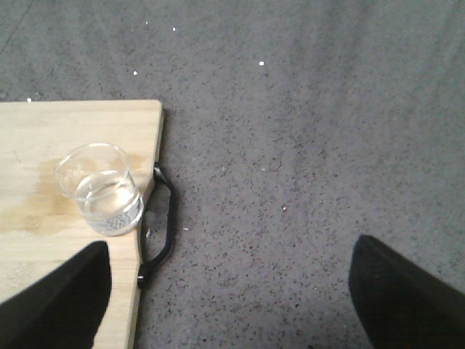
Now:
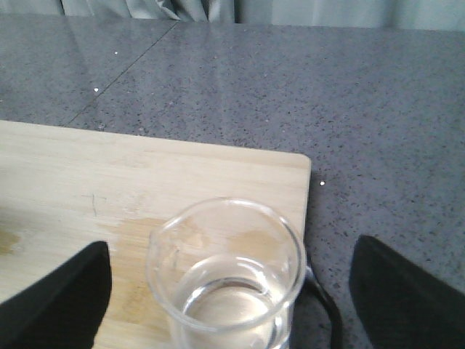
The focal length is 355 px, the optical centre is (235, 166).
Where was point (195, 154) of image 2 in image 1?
[81, 110]
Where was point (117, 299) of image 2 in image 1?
[48, 206]
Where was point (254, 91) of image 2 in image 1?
[124, 47]
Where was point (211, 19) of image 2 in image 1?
out of view
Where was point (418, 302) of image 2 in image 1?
on the gripper
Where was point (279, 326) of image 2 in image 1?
[135, 198]
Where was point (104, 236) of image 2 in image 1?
[30, 174]
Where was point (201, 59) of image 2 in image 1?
[76, 18]
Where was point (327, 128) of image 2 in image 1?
[178, 74]
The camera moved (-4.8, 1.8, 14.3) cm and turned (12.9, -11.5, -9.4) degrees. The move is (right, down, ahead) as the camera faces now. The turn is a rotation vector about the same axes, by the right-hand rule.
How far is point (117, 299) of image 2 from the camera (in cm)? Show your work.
Match in image 1: (48, 206)
Lens distortion: small
With the camera's turn undone = (48, 206) rotated by (-12.9, 11.5, 9.4) degrees = (116, 259)
Parallax in y = 259 - 299 = -40 px
Pixels from centre = 259 - 166 = 93 px
Depth = (focal length × move down - pixels from centre × move ahead) / parallax = (355 × 1.8 - 93 × 14.3) / (-40) = (639 - 1329.9) / (-40) = -690.9 / (-40) = 17.3 cm
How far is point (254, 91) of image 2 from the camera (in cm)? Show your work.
Match in image 1: (124, 47)
Lens distortion: small
With the camera's turn undone = (124, 47) rotated by (-12.9, 11.5, 9.4) degrees = (215, 124)
Parallax in x = 215 - 254 = -39 px
Pixels from centre = 215 - 235 = -20 px
Depth = (focal length × move right - pixels from centre × move ahead) / parallax = (355 × (-4.8) - (-20) × 14.3) / (-39) = (-1704 - (-286)) / (-39) = -1418 / (-39) = 36.4 cm
